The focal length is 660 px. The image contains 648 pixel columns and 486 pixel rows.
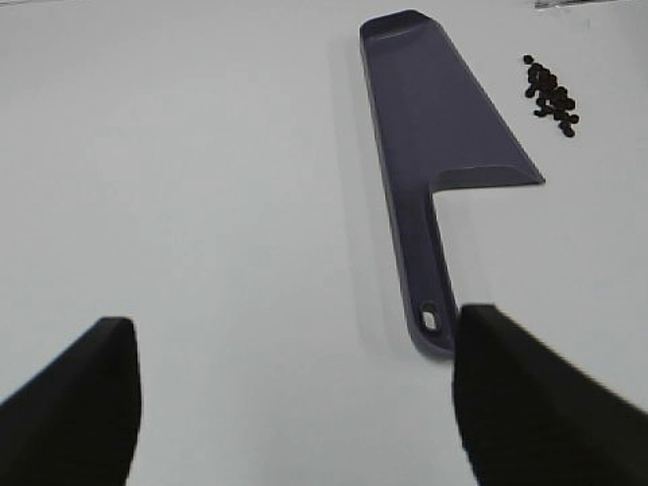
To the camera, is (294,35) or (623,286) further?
(294,35)

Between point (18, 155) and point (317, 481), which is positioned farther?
point (18, 155)

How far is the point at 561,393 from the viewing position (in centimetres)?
9.0

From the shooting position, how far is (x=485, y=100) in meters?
0.553

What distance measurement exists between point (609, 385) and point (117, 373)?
0.363m

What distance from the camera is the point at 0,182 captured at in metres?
0.510

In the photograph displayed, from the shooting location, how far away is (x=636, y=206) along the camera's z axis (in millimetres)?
486

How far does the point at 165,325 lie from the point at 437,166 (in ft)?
0.765

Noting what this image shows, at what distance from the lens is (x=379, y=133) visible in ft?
1.736

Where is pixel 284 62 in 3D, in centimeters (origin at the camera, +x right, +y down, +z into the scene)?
(-3.5, -16.4, 59.4)

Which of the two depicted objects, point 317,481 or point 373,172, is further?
point 373,172

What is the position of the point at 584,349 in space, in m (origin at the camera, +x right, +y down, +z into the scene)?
(0.156, 0.063, 0.420)

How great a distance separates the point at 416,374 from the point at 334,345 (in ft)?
0.172

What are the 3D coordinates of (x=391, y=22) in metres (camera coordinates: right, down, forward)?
(0.063, -0.206, 0.609)

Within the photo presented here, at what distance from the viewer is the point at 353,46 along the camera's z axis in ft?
1.985

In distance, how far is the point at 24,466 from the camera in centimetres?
7.5

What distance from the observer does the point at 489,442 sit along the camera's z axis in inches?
4.28

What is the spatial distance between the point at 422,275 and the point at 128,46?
0.365 metres

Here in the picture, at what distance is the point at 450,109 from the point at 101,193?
288 mm

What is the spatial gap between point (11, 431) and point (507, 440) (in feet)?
0.222

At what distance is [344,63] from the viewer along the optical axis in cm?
59.1
